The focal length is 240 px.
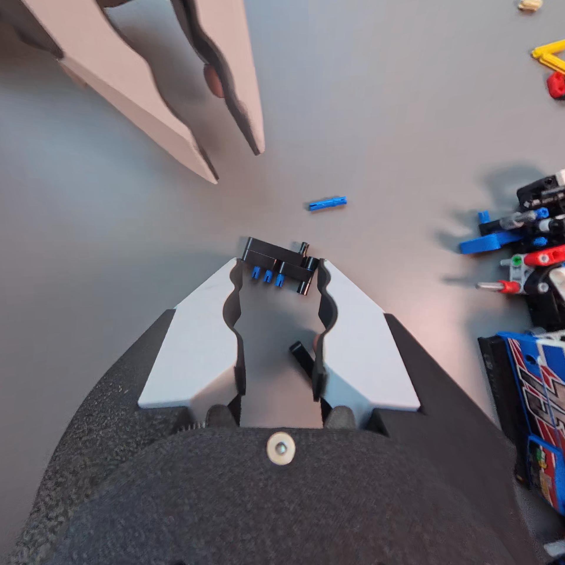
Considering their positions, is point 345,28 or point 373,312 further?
point 345,28

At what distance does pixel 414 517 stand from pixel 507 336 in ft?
0.529

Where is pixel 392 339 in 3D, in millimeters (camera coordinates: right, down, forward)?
(37, 19, 80)

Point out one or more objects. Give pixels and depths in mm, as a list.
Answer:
- short black beam (301, 354): 148 mm

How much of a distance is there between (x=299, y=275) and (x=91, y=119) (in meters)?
0.168

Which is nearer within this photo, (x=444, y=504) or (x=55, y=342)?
(x=444, y=504)

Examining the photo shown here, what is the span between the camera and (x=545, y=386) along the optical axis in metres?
0.134

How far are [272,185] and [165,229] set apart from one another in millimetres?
75

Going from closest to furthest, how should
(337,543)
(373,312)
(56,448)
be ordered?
(337,543), (373,312), (56,448)

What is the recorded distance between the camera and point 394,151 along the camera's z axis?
0.160 metres

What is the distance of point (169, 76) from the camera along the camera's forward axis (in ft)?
0.510

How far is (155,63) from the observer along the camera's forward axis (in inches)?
6.11

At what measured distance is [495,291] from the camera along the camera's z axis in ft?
0.525

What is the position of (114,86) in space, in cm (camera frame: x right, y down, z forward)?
(-6.2, -7.3, 8.8)

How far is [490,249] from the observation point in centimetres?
13.7

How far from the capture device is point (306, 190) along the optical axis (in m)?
0.157

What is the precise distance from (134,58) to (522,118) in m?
0.233

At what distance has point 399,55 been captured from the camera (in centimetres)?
16.1
